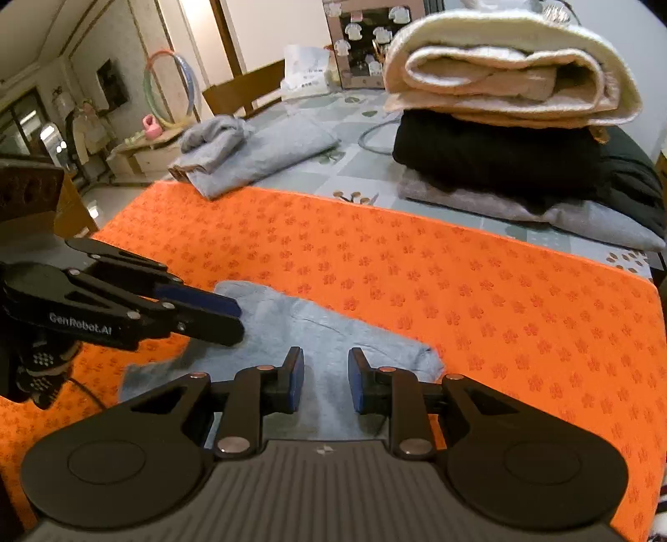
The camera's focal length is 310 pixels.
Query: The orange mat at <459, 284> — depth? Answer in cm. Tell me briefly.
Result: About 23.2 cm from the camera.
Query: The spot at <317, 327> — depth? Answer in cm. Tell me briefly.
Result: About 18.7 cm from the camera.
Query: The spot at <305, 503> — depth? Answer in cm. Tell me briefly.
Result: About 4.0 cm from the camera.
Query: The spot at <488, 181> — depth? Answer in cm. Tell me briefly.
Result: About 24.9 cm from the camera.
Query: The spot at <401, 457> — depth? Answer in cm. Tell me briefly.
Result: About 5.3 cm from the camera.
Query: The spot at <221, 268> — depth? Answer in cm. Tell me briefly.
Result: About 30.5 cm from the camera.
